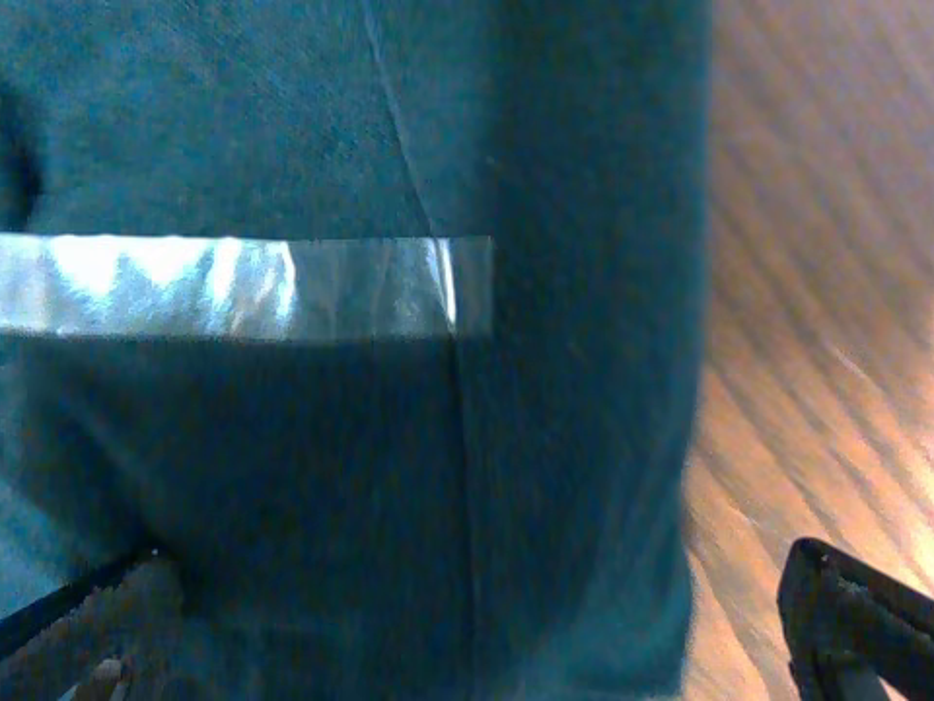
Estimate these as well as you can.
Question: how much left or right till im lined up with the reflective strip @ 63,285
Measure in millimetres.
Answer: left: 64 mm

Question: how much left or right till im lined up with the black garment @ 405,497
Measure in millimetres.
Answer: left: 10 mm

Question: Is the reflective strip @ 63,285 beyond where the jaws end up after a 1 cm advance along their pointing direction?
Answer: yes

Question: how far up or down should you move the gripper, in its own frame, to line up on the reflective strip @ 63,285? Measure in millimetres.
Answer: up: 37 mm

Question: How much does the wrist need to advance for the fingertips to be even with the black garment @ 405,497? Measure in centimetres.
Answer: 1.8 cm

